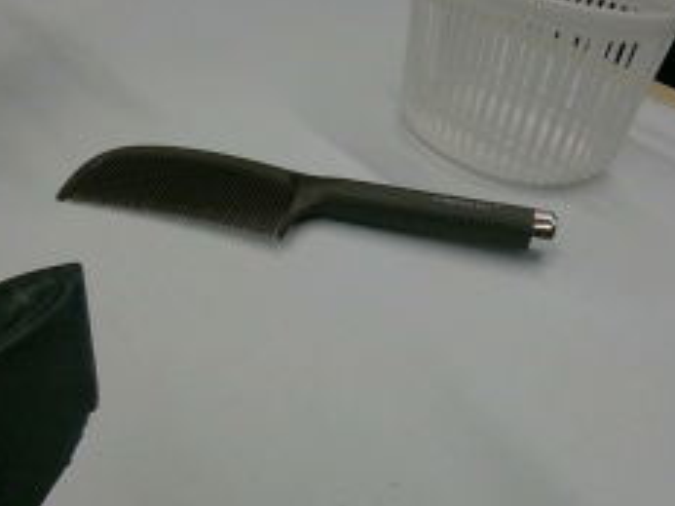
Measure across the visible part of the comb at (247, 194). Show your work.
True span ≈ 20.7 cm
Edge pixels: (82, 166), (528, 244)
Span in the image = √((528 - 82)² + (244 - 166)²) = 453 px
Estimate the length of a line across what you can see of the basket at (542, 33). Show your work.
True span ≈ 12.5 cm
Edge pixels: (410, 40), (673, 40)
Span in the image = 673 - 410 = 263 px
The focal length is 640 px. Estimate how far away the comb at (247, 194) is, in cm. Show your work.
Depth = focal length × true span / span in the image = 640 × 20.7 / 453 = 29.2 cm
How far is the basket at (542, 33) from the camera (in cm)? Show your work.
Depth = focal length × true span / span in the image = 640 × 12.5 / 263 = 30.4 cm
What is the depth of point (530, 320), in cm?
25.1
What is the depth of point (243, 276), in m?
0.255
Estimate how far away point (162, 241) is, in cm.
26.7
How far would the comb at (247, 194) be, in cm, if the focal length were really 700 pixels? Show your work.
Depth = focal length × true span / span in the image = 700 × 20.7 / 453 = 32.0 cm
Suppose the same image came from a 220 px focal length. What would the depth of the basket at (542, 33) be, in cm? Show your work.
Depth = focal length × true span / span in the image = 220 × 12.5 / 263 = 10.5 cm
